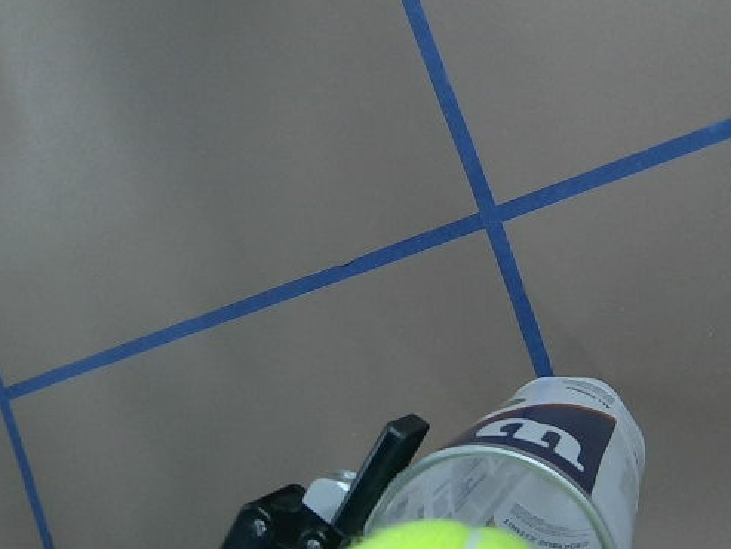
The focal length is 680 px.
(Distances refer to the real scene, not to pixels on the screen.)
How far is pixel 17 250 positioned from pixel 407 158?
30.9 centimetres

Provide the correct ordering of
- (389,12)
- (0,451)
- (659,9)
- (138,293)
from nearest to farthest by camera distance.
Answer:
(659,9) → (389,12) → (138,293) → (0,451)

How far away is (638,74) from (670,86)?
0.059 feet

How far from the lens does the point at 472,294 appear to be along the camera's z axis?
40.1 cm

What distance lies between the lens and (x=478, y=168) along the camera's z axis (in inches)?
15.53

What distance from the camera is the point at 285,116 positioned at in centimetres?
43.4

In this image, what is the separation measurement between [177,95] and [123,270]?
0.127 m

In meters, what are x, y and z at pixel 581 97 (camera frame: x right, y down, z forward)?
(0.119, -0.097, 0.372)

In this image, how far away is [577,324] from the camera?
38.1cm

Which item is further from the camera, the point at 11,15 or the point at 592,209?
the point at 11,15

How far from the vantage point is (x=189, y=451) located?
477mm

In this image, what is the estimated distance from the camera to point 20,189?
0.513m

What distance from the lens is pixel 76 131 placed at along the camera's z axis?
49.2cm

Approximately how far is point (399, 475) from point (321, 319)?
0.653 ft

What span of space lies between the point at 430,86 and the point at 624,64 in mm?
108

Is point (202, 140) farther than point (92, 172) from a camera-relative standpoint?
No

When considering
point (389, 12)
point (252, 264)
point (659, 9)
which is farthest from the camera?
point (252, 264)

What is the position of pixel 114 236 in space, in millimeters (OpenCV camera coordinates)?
(-176, -27, 486)

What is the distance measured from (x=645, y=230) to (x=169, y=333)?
1.029ft

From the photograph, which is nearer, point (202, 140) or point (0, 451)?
point (202, 140)

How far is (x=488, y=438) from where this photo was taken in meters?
0.248

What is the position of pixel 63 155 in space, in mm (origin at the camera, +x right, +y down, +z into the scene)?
(-216, -86, 497)

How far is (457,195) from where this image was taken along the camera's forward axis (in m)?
0.400
